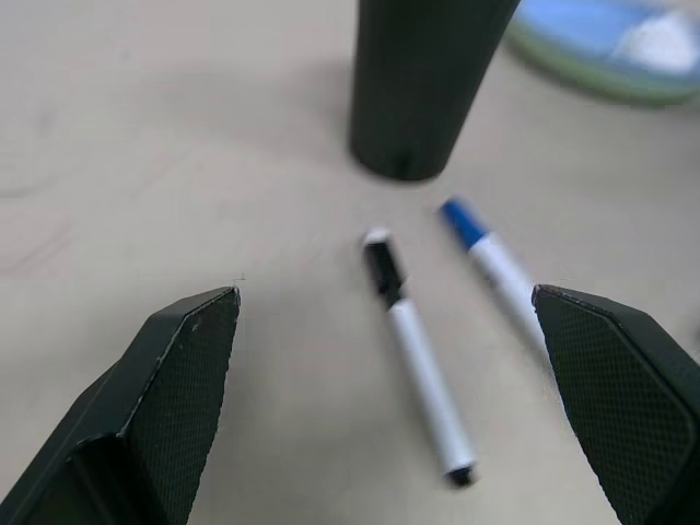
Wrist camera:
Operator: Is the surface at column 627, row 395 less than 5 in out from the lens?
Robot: yes
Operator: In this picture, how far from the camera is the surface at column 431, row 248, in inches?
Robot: 7.6
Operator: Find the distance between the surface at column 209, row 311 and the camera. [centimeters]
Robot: 8.5
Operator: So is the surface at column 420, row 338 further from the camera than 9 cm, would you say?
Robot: yes
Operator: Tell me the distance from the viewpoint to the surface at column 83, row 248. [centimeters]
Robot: 17.1
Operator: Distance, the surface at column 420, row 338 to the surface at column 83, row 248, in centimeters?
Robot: 13.8
